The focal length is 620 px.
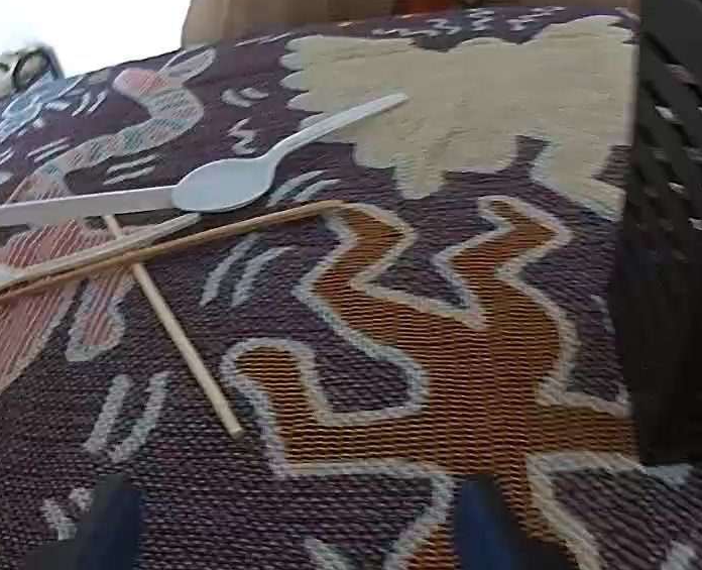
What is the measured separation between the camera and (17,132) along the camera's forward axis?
18.11 inches

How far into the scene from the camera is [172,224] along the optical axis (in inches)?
11.17

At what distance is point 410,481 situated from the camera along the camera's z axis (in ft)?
0.572

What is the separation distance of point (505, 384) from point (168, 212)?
0.194 metres

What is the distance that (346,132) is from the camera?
0.340 meters

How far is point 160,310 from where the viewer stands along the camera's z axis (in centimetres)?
24.8

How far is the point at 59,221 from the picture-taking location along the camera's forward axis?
0.317 meters

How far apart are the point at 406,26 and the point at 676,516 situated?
1.352 feet

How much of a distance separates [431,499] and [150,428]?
99 mm

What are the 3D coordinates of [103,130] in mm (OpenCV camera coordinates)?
(-175, -113, 412)

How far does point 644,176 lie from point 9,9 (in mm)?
2085

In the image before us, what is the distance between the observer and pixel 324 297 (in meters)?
0.239

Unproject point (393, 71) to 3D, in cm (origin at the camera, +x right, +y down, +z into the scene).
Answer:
(3.0, -14.1, 39.3)

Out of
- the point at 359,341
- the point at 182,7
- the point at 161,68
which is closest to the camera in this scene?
the point at 359,341

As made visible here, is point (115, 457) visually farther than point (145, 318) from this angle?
No

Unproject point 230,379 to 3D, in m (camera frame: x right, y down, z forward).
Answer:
(-0.042, 0.033, 0.215)

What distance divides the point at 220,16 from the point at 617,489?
64.3 centimetres

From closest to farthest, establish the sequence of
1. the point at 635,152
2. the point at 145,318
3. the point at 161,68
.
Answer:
the point at 635,152 → the point at 145,318 → the point at 161,68

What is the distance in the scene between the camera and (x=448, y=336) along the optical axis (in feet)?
0.705

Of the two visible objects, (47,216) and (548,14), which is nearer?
(47,216)

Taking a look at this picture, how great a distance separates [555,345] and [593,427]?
0.035m

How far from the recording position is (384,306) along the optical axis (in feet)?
0.754

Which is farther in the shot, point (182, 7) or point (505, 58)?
point (182, 7)
